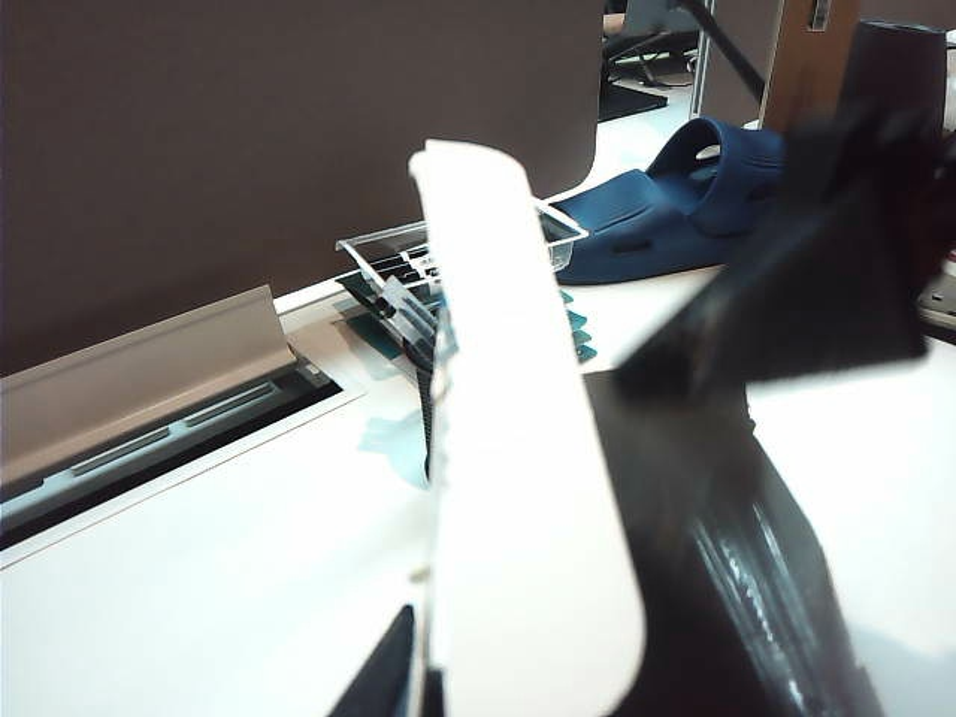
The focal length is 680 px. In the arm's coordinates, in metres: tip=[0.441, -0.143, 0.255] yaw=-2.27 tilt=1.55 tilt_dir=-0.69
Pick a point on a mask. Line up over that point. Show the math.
Mask: pixel (755, 581)
Spot straight below the gripper: below the picture
Offset right in the picture ≈ 0.067 m
Offset up in the picture ≈ 0.057 m
Picture right, in the arm's axes = (cos(yaw), sin(yaw)) = (cos(-2.27), sin(-2.27)) = (-0.644, -0.765)
Picture up, in the arm's axes = (-sin(yaw), cos(yaw)) = (0.765, -0.644)
Move = offset right × picture right + offset up × picture up = 0.067 × (-0.644, -0.765) + 0.057 × (0.765, -0.644) = (0.000, -0.088) m
New position = tip + move = (0.441, -0.143) + (0.000, -0.088) = (0.441, -0.231) m
Length of the move = √(0.000² + (-0.088)²) = 0.088 m
Lined up before moving (within 0.02 m)? 0.088 ≥ 0.02, so no
